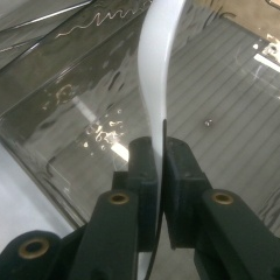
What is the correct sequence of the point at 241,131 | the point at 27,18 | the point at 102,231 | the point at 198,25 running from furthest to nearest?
the point at 27,18 > the point at 198,25 > the point at 241,131 > the point at 102,231

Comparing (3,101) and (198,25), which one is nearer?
(3,101)

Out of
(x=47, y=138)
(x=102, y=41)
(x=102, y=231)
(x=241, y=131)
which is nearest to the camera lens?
(x=102, y=231)

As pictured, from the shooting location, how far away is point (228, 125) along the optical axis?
22.6 centimetres

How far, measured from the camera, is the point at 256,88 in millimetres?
242

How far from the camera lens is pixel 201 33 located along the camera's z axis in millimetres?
272

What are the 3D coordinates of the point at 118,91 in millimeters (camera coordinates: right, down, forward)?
(-19, -43, 228)

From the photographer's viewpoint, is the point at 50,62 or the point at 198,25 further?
the point at 198,25

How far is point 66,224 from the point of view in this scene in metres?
0.20

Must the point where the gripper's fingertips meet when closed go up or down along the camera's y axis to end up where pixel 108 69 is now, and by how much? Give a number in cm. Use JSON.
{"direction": "up", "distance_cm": 6.1}

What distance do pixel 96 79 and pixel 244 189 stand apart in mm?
144

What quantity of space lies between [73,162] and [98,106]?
0.175 feet

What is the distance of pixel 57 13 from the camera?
0.945 feet

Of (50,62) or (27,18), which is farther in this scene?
(27,18)

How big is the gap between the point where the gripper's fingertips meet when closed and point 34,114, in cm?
9.7

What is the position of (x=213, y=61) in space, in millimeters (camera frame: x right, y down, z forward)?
(73, -79, 257)

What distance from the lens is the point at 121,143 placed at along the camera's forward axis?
0.22m

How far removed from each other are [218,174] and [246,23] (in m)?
0.17

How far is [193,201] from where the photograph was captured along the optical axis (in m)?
0.07

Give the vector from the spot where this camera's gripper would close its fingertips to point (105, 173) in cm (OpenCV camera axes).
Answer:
(-3.5, 2.1, 9.7)

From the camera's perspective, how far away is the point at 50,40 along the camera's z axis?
0.577ft

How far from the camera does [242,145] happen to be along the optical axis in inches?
8.57

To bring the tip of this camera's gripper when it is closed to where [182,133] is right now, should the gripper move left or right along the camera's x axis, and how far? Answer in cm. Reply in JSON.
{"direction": "right", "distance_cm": 3.1}

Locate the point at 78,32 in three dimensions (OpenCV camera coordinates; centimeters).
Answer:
(-4.6, -8.1, 18.8)

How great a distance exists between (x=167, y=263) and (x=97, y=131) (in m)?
0.12

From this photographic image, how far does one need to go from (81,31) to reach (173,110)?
103 millimetres

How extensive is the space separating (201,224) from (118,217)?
0.02 m
